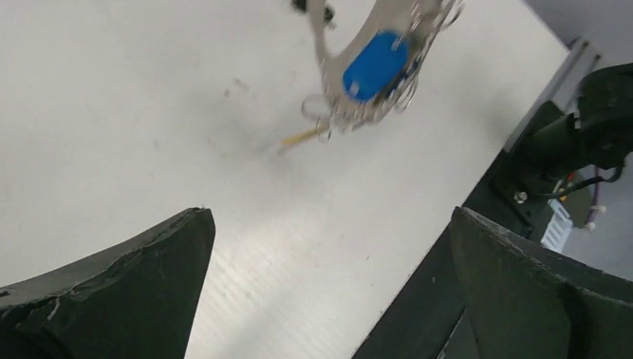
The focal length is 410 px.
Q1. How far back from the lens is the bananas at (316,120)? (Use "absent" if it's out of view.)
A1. absent

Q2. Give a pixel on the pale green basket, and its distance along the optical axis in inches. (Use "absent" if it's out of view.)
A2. absent

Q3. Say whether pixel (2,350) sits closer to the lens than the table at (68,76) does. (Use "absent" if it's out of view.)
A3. Yes.

